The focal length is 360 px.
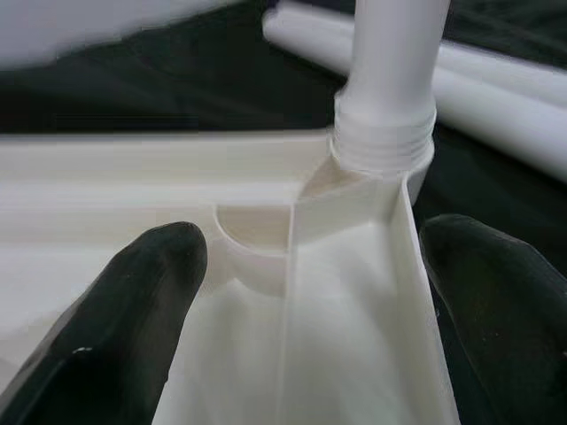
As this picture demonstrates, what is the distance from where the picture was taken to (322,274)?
151 millimetres

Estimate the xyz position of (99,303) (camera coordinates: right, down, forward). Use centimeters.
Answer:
(-3.2, 1.6, 6.1)

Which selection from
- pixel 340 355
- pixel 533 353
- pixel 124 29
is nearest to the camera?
pixel 533 353

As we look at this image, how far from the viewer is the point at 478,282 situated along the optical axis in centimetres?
7.6

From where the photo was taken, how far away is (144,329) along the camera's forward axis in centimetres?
6.3

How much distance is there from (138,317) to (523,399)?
6.9 centimetres

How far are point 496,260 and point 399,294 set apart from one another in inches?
2.80

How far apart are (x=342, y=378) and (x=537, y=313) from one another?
0.076 meters

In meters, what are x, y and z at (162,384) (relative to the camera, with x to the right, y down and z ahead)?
(-0.026, 0.036, 0.075)

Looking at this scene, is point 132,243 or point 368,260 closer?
point 132,243

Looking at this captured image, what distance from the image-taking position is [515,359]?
6.5 cm

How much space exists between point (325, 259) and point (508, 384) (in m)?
0.093

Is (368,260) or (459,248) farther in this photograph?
(368,260)

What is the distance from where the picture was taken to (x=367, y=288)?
0.478ft

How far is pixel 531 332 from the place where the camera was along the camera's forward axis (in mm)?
62

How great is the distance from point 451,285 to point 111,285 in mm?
74

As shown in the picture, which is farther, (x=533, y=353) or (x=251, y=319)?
(x=251, y=319)

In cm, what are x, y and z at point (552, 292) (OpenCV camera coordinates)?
(4.6, 1.4, 6.3)

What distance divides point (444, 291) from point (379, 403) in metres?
0.049

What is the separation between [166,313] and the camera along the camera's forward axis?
0.071 meters

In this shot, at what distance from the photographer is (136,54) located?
41.7 cm

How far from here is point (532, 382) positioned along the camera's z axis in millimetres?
62

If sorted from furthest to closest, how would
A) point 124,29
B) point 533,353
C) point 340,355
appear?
point 124,29 > point 340,355 > point 533,353
